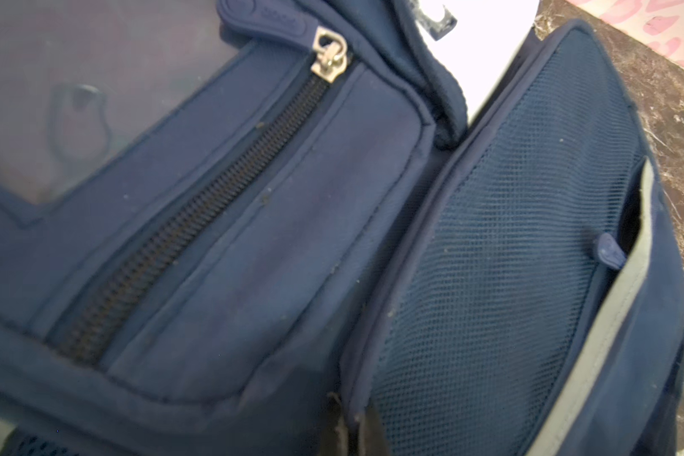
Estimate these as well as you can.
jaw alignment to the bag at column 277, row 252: Left: 21 mm; up: 48 mm.
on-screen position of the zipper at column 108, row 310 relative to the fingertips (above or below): Above.
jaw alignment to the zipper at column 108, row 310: Left: 61 mm; up: 43 mm.
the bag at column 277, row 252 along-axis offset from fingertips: 18 mm.
